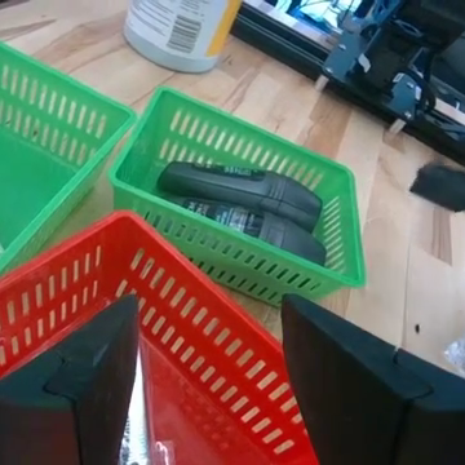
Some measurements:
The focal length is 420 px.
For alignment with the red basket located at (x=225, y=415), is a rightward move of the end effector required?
Yep
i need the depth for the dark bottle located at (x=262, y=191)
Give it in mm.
278
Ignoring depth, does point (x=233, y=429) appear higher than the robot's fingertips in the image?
Nope
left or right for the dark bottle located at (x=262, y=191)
right
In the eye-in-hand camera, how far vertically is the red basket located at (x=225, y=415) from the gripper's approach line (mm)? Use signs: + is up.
-104
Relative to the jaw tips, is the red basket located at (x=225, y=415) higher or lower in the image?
Lower
